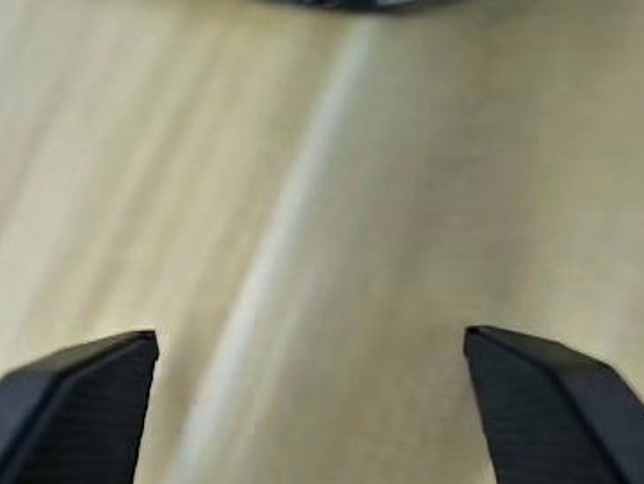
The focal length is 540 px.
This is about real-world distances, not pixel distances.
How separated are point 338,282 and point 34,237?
8.9 centimetres

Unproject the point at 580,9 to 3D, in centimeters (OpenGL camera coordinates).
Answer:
(5.5, 4.9, -13.1)

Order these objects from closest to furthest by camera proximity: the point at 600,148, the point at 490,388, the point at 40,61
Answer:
the point at 490,388, the point at 600,148, the point at 40,61

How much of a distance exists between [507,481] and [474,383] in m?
0.02

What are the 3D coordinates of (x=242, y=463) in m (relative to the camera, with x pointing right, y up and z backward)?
(-0.017, -0.049, -0.112)

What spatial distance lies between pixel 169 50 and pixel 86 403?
0.12m

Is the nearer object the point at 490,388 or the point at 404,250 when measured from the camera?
the point at 490,388

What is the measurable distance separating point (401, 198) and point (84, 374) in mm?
81

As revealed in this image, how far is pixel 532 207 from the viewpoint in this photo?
0.389ft

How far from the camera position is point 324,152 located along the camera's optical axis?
131 millimetres

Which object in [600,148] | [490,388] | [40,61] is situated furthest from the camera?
[40,61]

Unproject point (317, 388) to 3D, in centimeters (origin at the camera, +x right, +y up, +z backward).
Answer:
(-0.1, -3.2, -11.4)

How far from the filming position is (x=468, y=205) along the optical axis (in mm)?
122

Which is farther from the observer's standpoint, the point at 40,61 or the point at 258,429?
the point at 40,61

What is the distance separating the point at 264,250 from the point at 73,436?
0.228ft

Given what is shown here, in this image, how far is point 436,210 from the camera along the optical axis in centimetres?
12.3

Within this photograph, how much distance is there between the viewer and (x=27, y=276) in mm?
142

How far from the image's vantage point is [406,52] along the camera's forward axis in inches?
5.35

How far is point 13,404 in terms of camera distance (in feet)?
0.19

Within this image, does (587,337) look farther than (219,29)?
No

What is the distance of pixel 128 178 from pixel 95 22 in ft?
0.18

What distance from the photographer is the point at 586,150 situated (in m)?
0.12

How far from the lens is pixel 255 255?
12.6cm
